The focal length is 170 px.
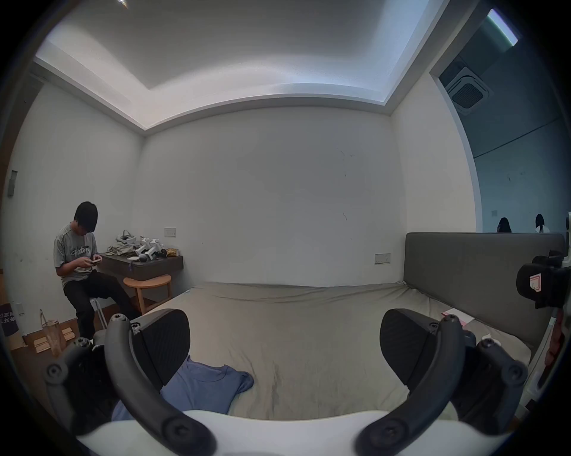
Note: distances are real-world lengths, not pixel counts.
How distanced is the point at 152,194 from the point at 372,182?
2413 mm

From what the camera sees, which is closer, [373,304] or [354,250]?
[373,304]

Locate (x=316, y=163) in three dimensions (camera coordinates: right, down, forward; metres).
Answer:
(0.282, -0.599, 1.450)

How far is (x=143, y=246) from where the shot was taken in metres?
1.248

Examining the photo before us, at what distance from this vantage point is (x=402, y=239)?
138.1 centimetres

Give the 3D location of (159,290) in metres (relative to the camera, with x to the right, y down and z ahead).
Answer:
(-1.081, 0.532, 1.123)

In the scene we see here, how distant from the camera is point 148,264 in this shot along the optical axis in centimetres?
107.3

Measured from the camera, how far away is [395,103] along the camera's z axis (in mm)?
1166

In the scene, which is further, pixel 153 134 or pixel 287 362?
pixel 153 134

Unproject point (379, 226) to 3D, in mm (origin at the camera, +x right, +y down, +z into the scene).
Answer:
(854, -20, 1403)

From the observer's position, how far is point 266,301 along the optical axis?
1144 millimetres

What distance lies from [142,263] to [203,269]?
24.14 inches

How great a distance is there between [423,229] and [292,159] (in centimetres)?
133.1

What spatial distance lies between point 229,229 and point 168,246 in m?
0.798

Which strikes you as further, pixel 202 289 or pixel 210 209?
pixel 210 209

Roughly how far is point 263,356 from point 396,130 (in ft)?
7.169

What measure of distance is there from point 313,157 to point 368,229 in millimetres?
825

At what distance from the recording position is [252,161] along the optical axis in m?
1.501

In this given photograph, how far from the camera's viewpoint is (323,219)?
144.6 cm

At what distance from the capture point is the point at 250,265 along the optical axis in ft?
4.915

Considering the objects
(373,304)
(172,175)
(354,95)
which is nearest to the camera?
(373,304)

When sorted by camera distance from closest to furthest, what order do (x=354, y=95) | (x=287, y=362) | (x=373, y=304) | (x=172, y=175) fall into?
(x=287, y=362) < (x=373, y=304) < (x=354, y=95) < (x=172, y=175)

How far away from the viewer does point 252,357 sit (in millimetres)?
556
